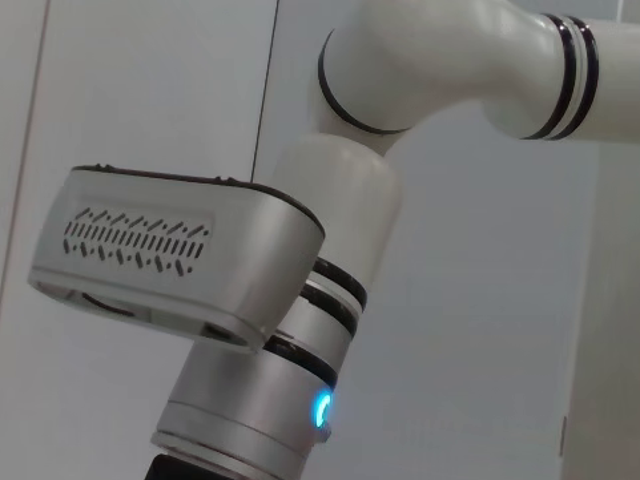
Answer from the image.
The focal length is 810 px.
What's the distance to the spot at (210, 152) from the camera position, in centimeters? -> 87.3
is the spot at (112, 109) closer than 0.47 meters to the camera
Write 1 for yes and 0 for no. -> 0
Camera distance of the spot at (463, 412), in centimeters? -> 91.1
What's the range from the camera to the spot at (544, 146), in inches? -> 36.2
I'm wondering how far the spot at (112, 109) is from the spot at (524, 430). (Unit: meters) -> 0.549
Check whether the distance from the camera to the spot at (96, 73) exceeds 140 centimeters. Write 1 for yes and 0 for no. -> 0
